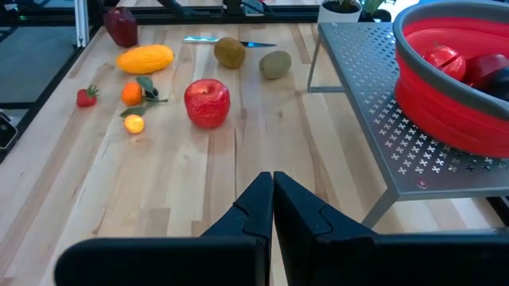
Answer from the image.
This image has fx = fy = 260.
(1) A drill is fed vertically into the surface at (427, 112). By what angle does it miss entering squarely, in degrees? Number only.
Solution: 67
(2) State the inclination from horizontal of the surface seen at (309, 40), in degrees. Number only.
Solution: 0
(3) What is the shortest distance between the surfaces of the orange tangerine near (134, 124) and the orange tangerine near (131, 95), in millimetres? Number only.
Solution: 56
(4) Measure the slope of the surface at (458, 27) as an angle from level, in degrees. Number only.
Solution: 54
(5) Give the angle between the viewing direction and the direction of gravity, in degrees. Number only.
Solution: 40
